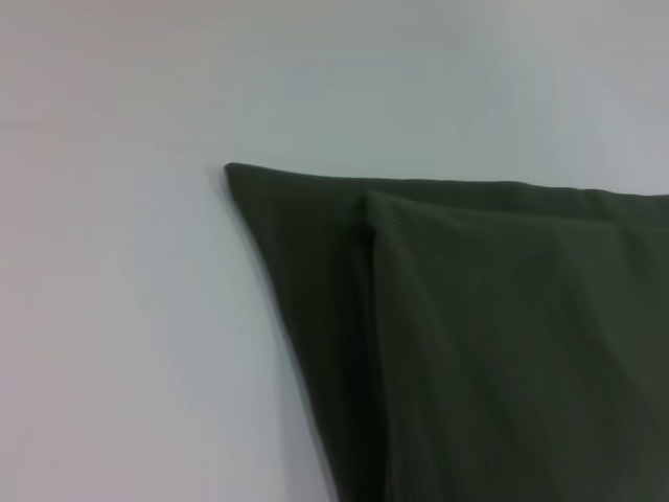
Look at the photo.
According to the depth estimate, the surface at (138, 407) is 21 cm from the camera.
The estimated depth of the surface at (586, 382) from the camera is 30 cm.
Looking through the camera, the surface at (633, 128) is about 52 cm away.
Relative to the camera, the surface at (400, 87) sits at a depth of 42 cm.
